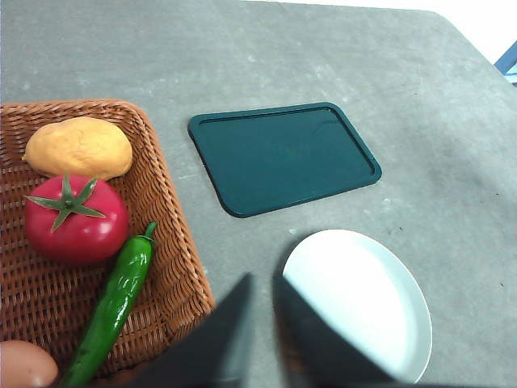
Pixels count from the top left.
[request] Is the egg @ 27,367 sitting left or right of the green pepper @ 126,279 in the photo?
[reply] left
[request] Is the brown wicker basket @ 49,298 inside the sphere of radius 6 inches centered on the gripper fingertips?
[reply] no
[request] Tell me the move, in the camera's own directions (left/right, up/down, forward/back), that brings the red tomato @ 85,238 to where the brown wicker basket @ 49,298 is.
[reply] 1.7 inches to the left, 2.2 inches down and 1.0 inches forward
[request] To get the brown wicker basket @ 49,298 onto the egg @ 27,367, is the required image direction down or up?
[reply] down
